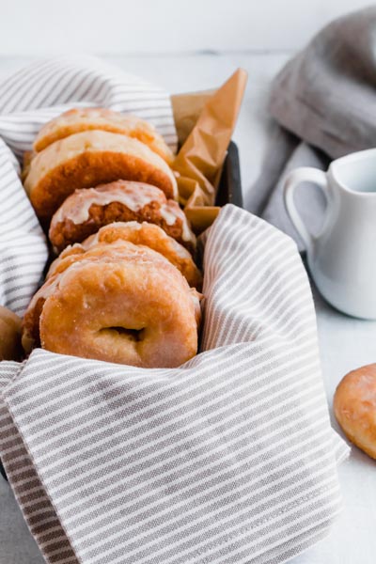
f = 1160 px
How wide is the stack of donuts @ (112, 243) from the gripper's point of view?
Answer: about 77 millimetres
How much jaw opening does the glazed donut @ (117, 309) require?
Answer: about 83 millimetres
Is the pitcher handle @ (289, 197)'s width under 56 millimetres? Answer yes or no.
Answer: yes
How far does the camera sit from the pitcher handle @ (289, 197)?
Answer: about 753 millimetres
